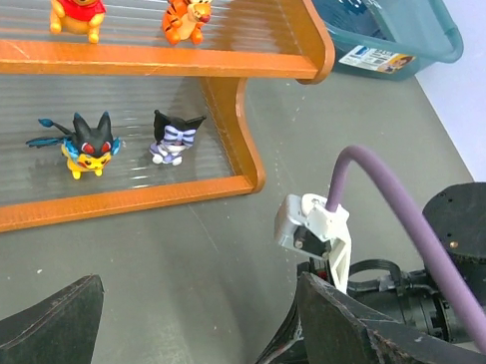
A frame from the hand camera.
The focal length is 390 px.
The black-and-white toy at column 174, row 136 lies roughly 238 mm from the fingertips.
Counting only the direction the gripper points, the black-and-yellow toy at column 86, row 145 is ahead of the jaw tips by 175 mm.
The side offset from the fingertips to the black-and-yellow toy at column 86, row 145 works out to 90 mm to the left.
